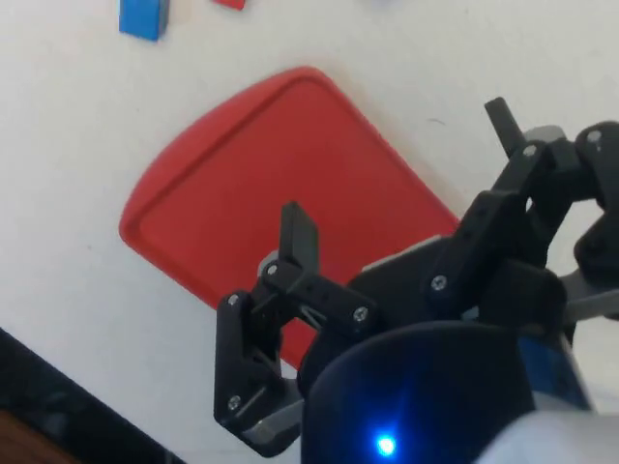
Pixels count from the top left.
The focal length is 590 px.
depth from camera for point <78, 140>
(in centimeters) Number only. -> 52.0
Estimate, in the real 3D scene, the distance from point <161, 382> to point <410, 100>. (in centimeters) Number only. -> 45.8
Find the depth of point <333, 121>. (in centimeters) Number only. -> 49.5
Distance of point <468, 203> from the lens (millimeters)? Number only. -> 544
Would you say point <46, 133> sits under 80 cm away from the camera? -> yes
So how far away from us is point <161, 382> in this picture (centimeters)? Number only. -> 72.2
